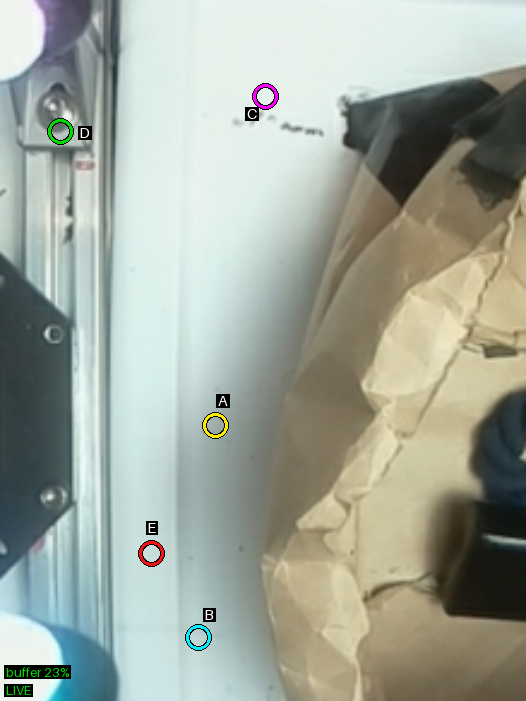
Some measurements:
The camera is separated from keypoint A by 29 centimeters.
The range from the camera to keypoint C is 29 centimeters.
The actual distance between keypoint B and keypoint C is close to 22 centimeters.
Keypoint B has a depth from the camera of 29 centimeters.
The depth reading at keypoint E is 29 centimeters.
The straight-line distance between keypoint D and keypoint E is 17 centimeters.
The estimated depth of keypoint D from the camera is 29 centimeters.
